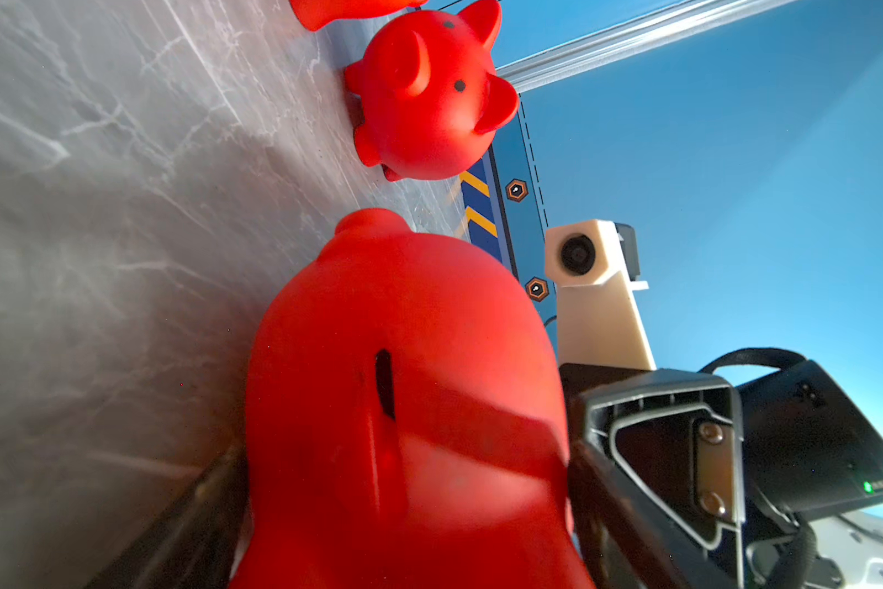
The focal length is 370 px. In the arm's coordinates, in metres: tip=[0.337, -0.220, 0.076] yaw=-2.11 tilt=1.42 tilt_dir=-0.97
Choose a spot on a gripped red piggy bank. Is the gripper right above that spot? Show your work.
Gripped red piggy bank: at (435, 96)
Spot straight below the gripper: (411, 465)
Gap right in the picture ≈ 0.022 m
Gap up in the picture ≈ 0.188 m
Picture right, in the arm's axes = (cos(yaw), sin(yaw)) = (cos(-2.11), sin(-2.11)) = (-0.513, -0.858)
Picture up, in the arm's axes = (-sin(yaw), cos(yaw)) = (0.858, -0.513)
Move = gap right × picture right + gap up × picture up = 0.022 × (-0.513, -0.858) + 0.188 × (0.858, -0.513) = (0.150, -0.115) m
Target = tip + move = (0.337, -0.220) + (0.150, -0.115) = (0.487, -0.335) m
Distance to move = √(0.150² + (-0.115)²) = 0.189 m
Lined up (within 0.02 m)? 0.189 ≥ 0.02, so no
